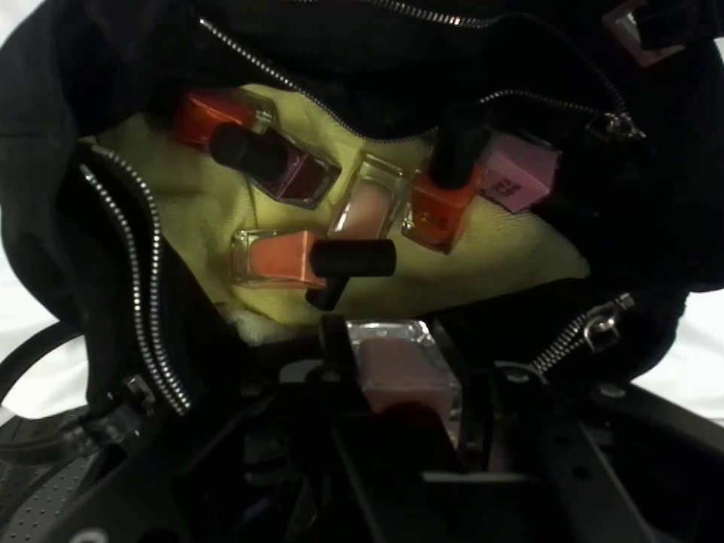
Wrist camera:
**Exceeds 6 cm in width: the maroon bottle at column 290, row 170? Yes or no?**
No.

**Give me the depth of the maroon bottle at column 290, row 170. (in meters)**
Looks like 0.243 m.

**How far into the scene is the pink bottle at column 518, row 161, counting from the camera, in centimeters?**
Estimated at 24.9 cm.

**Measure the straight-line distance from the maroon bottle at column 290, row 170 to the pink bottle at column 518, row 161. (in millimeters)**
Just about 103 mm.

